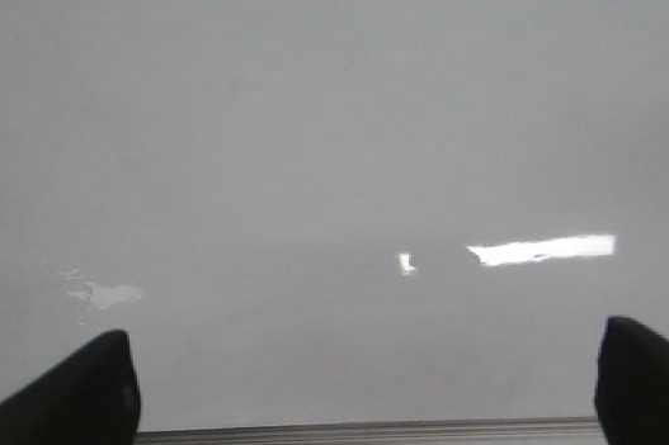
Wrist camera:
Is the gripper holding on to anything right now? No, there is nothing between its fingers.
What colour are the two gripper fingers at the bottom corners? The gripper fingers are black.
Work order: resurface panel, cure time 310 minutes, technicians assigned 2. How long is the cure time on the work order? The cure time is 310 minutes.
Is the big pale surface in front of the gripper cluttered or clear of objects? Clear of objects
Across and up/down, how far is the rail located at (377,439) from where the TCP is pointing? Right: 0.6 cm / down: 17.5 cm.
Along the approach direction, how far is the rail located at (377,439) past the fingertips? Approx. 17.9 cm.
